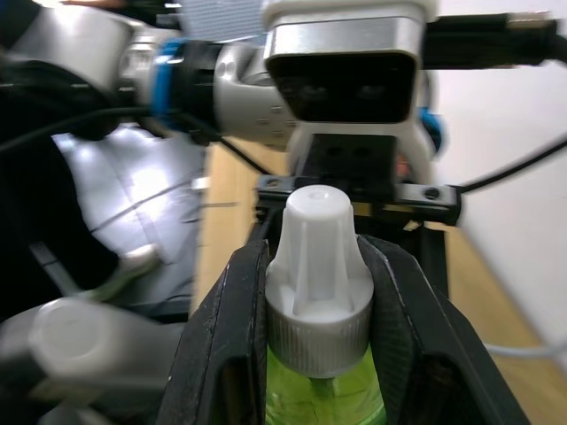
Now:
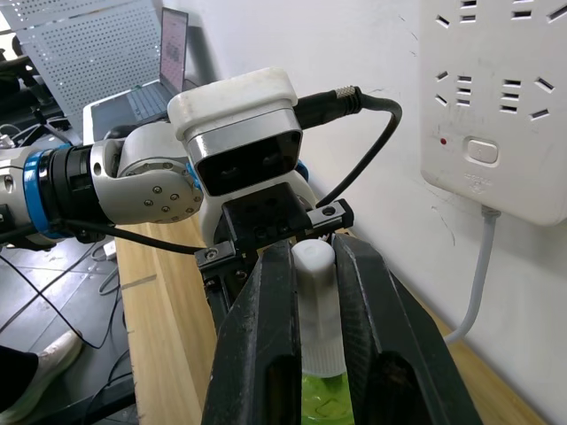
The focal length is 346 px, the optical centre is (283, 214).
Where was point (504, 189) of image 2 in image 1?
out of view
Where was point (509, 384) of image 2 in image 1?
out of view
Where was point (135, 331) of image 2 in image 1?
[205, 246]
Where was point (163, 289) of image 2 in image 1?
[241, 218]
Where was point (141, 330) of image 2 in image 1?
[213, 247]
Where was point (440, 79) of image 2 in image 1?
out of view
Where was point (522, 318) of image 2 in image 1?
out of view
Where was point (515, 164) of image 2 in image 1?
out of view
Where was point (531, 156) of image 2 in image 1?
out of view
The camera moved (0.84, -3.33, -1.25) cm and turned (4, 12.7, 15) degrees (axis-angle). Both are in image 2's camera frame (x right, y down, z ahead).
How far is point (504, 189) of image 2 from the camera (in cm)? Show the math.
In image 1: out of view, so can't triangulate
Depth by eye ≈ 18.9 cm
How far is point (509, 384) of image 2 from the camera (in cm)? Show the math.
In image 1: out of view, so can't triangulate
Depth by eye ≈ 29.7 cm
